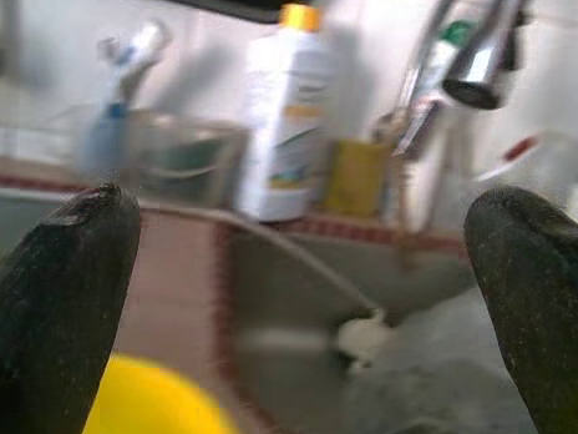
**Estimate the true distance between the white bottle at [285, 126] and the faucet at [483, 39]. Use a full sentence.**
The faucet at [483, 39] lies at a distance from the white bottle at [285, 126] of about 20.3cm.

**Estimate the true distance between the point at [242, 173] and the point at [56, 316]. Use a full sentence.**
The point at [56, 316] lies at a distance from the point at [242, 173] of about 48.2cm.

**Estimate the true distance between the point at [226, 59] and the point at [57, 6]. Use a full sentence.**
The point at [57, 6] lies at a distance from the point at [226, 59] of about 19.3cm.

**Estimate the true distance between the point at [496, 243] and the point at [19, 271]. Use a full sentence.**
The point at [19, 271] lies at a distance from the point at [496, 243] of about 7.8cm.

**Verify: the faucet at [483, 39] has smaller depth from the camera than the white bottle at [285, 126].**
yes

